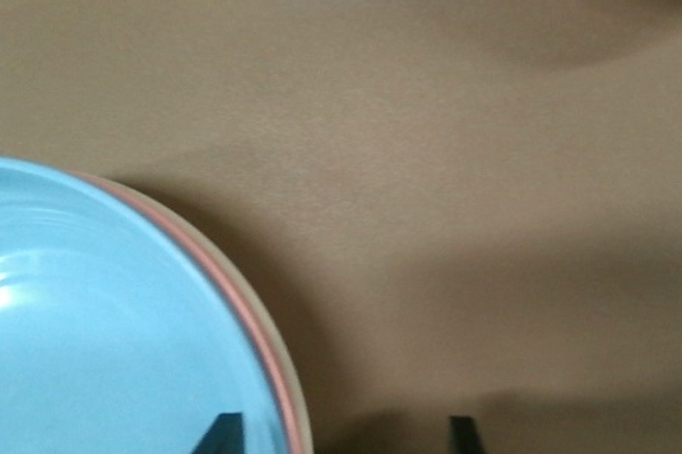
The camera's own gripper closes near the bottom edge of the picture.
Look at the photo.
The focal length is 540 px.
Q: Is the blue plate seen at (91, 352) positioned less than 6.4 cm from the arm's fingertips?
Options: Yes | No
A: No
